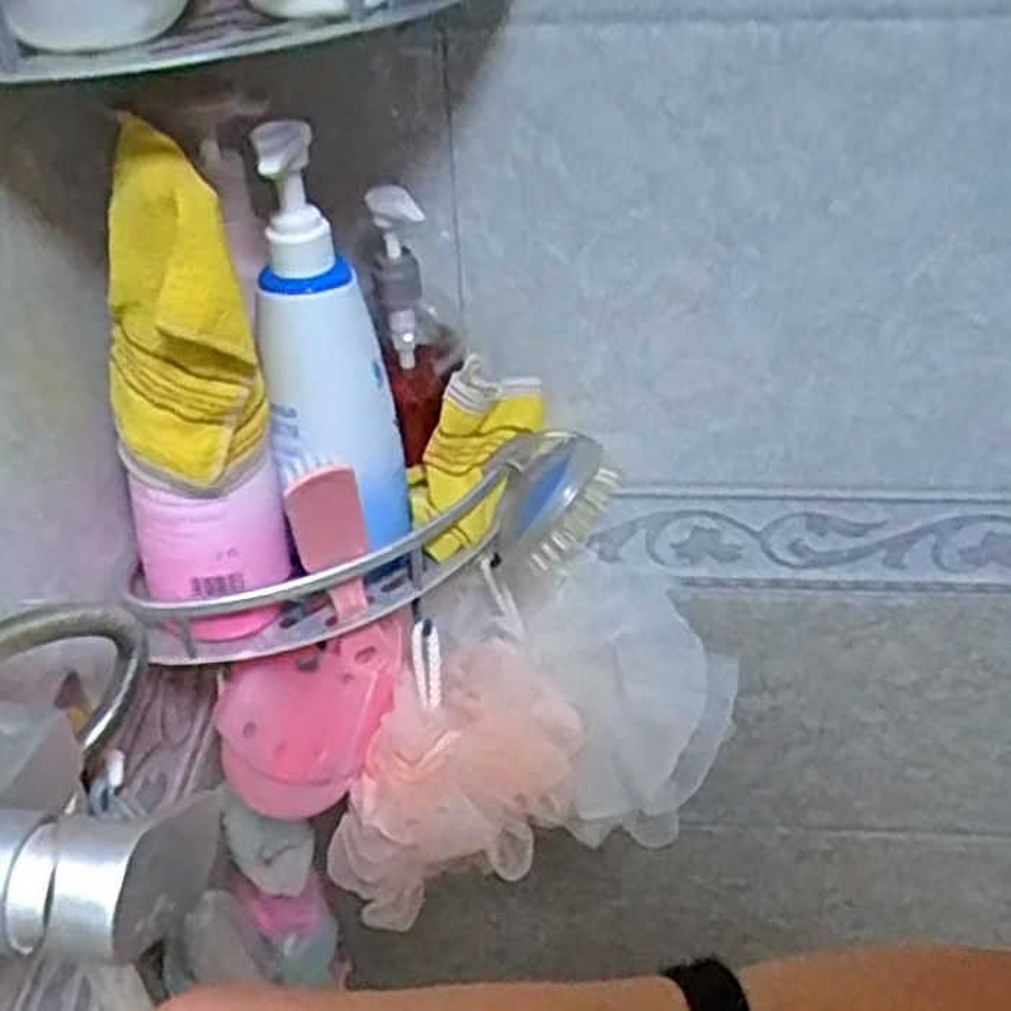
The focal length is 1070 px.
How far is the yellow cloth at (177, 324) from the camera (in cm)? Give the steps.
Edges: (130, 112), (206, 489)
Physical span ~ 16.2 cm
Span in the image = sqrt((206 - 130)**2 + (489 - 112)**2) = 385 px
Depth = focal length * physical span / span in the image = 1070 * 16.2 / 385 = 45.0 cm
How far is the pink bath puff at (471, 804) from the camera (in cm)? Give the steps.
Edges: (518, 647), (386, 931)
Physical span ~ 17.7 cm
Span in the image = sqrt((518 - 386)**2 + (931 - 647)**2) = 313 px
Depth = focal length * physical span / span in the image = 1070 * 17.7 / 313 = 60.5 cm
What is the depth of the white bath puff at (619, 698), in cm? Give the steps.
Edges: (589, 551), (651, 847)
Physical span ~ 18.0 cm
Span in the image = sqrt((651 - 589)**2 + (847 - 551)**2) = 302 px
Depth = focal length * physical span / span in the image = 1070 * 18.0 / 302 = 63.8 cm
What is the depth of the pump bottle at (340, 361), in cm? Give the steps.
Edges: (285, 119), (372, 551)
Physical span ~ 21.0 cm
Span in the image = sqrt((372 - 285)**2 + (551 - 119)**2) = 441 px
Depth = focal length * physical span / span in the image = 1070 * 21.0 / 441 = 51.0 cm
